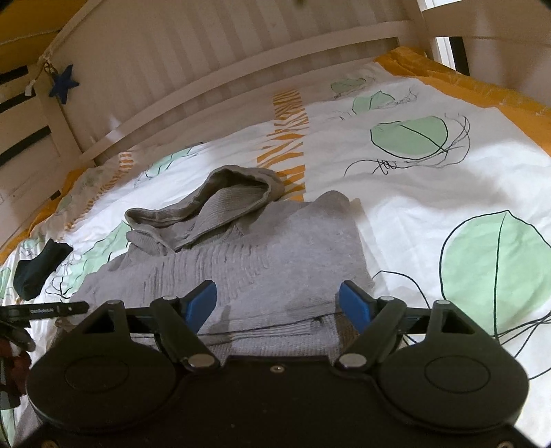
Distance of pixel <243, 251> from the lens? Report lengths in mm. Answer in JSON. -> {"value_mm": 258}
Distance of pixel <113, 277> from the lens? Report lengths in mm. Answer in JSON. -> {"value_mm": 309}
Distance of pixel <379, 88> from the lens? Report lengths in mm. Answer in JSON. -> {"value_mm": 586}
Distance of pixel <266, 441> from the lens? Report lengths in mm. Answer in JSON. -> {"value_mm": 34}
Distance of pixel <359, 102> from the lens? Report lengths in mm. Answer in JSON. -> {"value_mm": 553}
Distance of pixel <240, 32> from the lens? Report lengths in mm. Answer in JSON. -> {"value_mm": 825}
